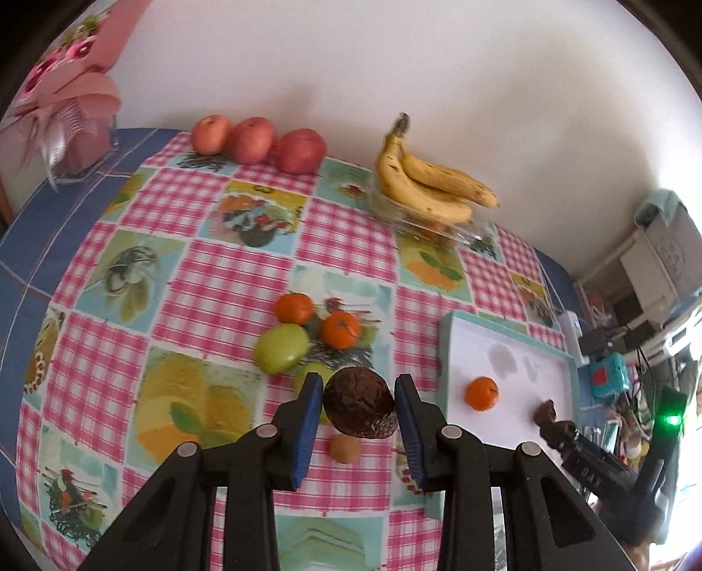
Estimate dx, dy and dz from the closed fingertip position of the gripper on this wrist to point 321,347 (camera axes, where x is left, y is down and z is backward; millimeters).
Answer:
(33, 3, -130)

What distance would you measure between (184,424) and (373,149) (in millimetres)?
481

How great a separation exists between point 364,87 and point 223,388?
45.3 centimetres

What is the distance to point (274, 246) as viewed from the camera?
29.2 centimetres

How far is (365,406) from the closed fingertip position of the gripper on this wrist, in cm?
1.7

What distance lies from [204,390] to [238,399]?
32mm

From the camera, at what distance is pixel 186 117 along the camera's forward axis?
1.099 ft

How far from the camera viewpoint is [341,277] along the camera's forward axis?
0.992 feet

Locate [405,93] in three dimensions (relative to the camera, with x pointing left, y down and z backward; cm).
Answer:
(-7.9, -34.3, -32.2)

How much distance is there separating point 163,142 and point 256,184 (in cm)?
24.5

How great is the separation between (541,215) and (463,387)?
0.464 meters

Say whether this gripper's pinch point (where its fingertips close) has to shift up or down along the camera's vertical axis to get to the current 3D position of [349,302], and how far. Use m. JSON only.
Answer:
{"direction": "up", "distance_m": 0.042}

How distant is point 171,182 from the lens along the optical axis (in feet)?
0.930

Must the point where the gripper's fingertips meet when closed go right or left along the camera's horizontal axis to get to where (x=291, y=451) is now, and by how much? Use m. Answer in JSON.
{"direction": "left", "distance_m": 0.019}

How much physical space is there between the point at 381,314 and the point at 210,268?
0.640ft

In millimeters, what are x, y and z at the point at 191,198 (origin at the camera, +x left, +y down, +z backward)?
(214, -144, -282)

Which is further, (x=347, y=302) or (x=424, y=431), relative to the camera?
(x=347, y=302)

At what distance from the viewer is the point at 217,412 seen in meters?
0.198

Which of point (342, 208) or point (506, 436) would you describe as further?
point (342, 208)

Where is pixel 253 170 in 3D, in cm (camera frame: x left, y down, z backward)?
(15.6, -21.3, -35.2)

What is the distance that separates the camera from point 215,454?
0.068m

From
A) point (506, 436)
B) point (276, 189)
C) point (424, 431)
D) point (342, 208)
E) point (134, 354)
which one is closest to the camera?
point (424, 431)

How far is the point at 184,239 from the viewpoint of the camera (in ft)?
0.848

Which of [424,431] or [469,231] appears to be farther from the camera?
[469,231]

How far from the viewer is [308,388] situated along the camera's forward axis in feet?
0.343

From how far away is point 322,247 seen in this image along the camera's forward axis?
31.3 cm

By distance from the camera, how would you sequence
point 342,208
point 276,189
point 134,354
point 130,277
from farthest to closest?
point 342,208 > point 276,189 > point 130,277 > point 134,354
